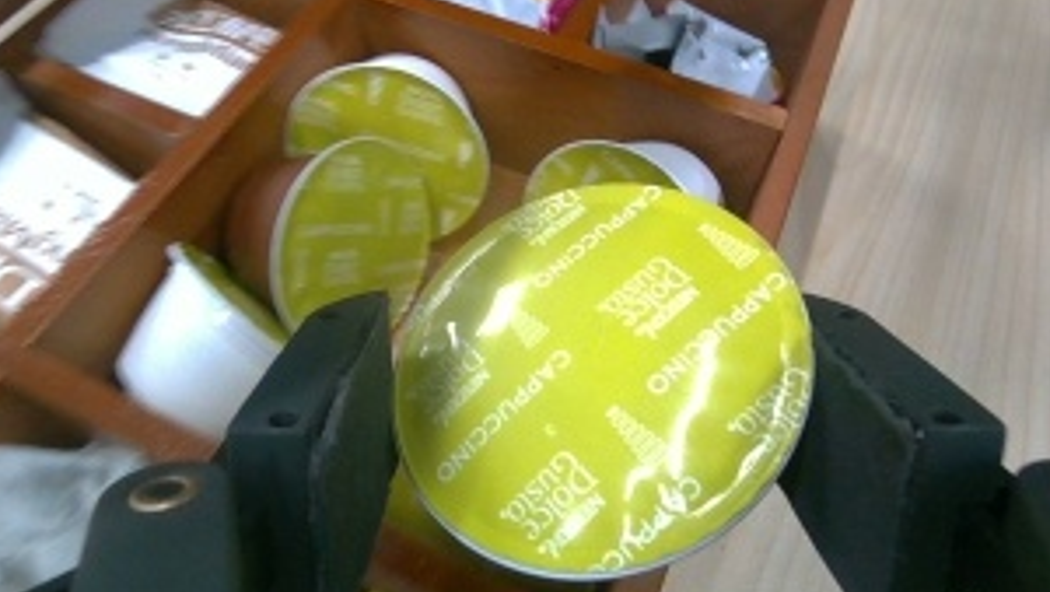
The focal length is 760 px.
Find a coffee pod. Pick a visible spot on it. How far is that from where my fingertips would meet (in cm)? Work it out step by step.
Where the fingertips would meet: pixel (572, 352), depth ≈ 11.4 cm
Coffee pod: pixel (603, 390), depth ≈ 8.3 cm
Ahead = object depth − fingertip depth = 8.3 − 11.4 = -3.1 cm
Right of the fingertips ≈ 0.1 cm
Down from the fingertips ≈ 0.2 cm
Straight-line distance = √(ahead² + right² + down²) = √((-3.1)² + 0.1² + 0.2²) = 3.1 cm
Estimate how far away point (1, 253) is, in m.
0.172
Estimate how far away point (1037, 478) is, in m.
0.061
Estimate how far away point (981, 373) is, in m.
0.208
